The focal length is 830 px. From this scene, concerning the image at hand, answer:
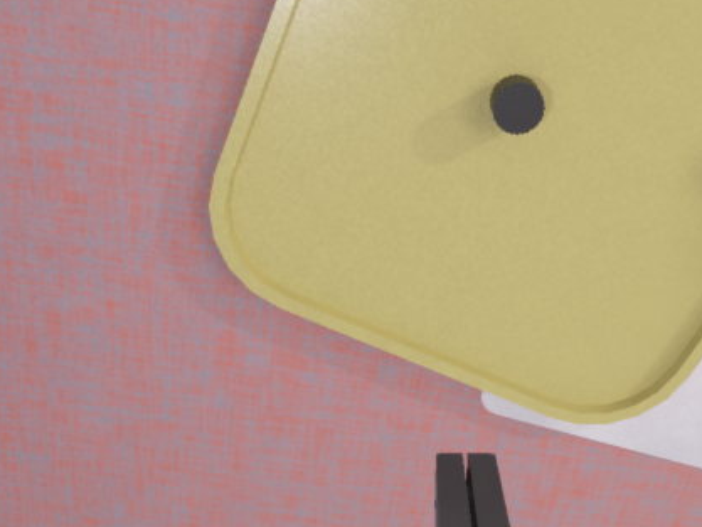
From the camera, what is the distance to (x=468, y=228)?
33.9cm

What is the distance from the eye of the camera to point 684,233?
0.333 metres

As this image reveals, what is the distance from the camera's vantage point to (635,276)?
34.2 centimetres

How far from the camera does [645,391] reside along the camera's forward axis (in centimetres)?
36.2

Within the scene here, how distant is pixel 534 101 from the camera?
30.3cm

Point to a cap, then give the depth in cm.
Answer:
[517, 105], 30.4 cm

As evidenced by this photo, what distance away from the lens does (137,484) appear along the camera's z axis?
41.2 centimetres

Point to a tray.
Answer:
(625,165)
